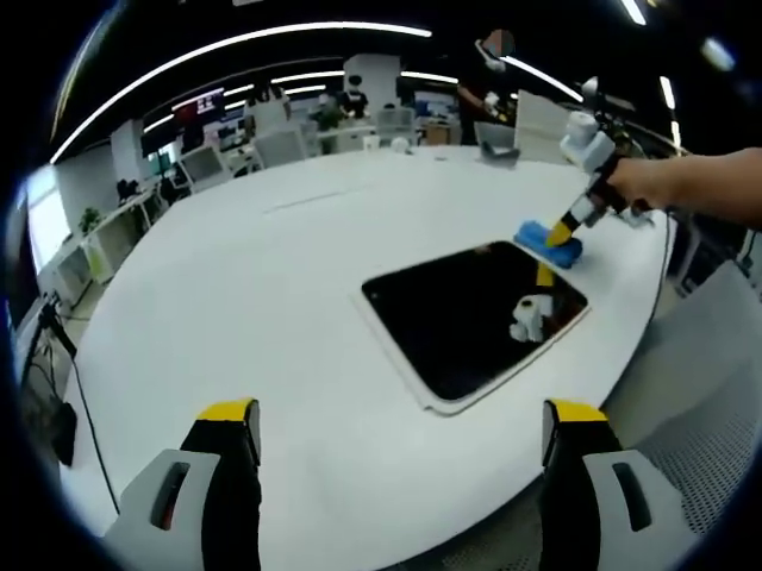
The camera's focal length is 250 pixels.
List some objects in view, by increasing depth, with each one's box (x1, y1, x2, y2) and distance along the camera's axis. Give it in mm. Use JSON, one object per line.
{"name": "black tablet", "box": [362, 241, 587, 401], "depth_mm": 232}
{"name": "white cup", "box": [363, 134, 381, 151], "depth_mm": 934}
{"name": "gray mesh chair", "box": [177, 145, 233, 194], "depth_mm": 1511}
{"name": "gray mesh chair", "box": [254, 127, 308, 169], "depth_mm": 1747}
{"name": "gray mesh chair", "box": [374, 108, 417, 145], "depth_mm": 3035}
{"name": "green potted plant", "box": [310, 105, 344, 155], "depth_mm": 3179}

